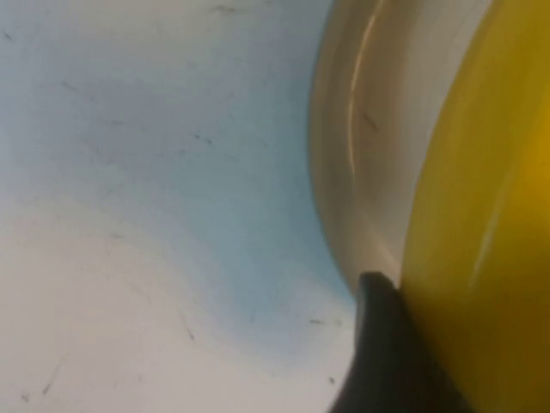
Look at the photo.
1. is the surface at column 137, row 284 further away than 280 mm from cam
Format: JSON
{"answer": false}
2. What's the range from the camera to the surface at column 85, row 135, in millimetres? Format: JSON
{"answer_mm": 178}
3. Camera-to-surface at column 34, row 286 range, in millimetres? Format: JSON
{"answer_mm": 195}
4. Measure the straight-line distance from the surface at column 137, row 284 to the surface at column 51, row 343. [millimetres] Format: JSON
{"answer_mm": 44}
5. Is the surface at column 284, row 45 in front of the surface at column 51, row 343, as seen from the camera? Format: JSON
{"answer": true}
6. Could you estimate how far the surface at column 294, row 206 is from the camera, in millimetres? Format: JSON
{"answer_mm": 179}
